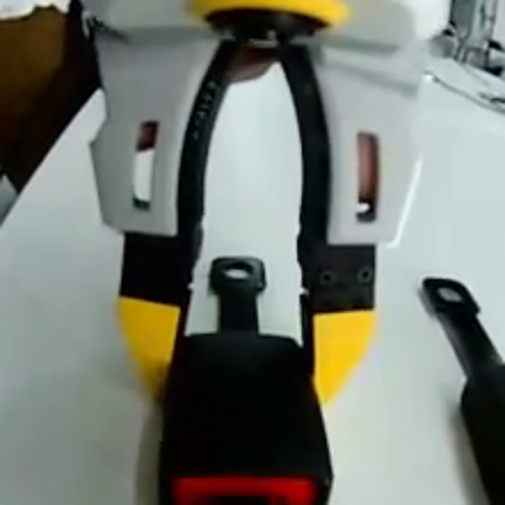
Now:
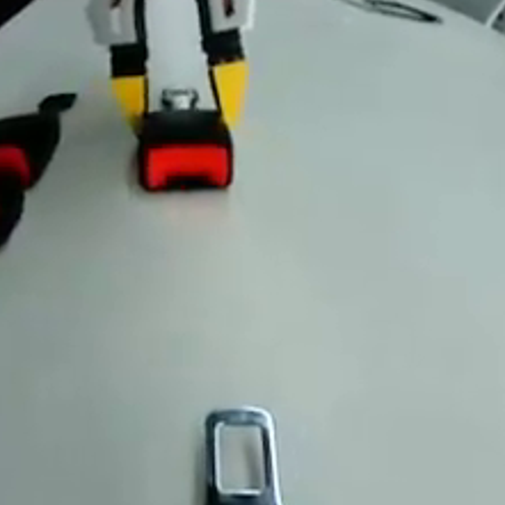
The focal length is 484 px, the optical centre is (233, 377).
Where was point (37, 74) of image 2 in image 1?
hidden
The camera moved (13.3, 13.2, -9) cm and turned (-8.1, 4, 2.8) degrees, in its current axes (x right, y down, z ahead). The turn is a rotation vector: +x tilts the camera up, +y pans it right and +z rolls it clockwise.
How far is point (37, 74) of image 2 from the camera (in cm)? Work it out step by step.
Match in image 1: hidden, so can't triangulate
Depth ≈ 38.3 cm
